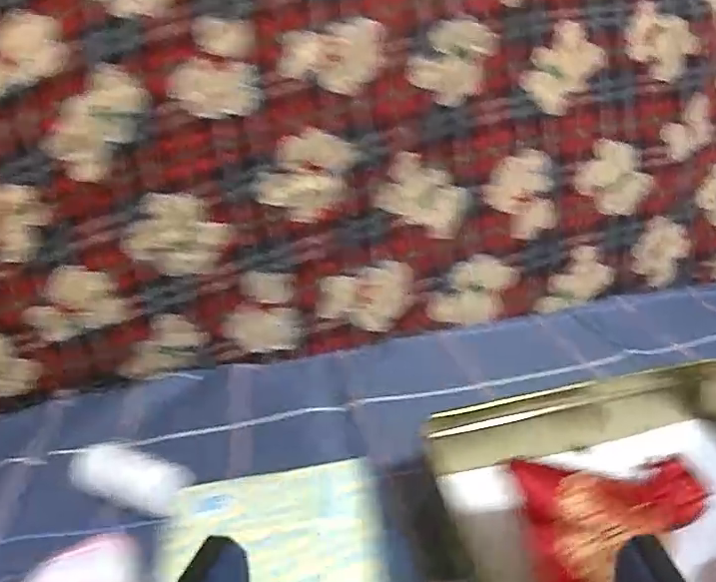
camera range to the spot at (348, 547):
22 centimeters
the spot at (322, 311) observed depth:
52 centimeters
range to the spot at (643, 574):
9 centimeters
measured depth of the spot at (690, 137):
52 centimeters
camera range to the spot at (58, 287):
45 centimeters
the spot at (686, 548) camera range:
25 centimeters
the spot at (393, 344) z distance from camera:
52 centimeters
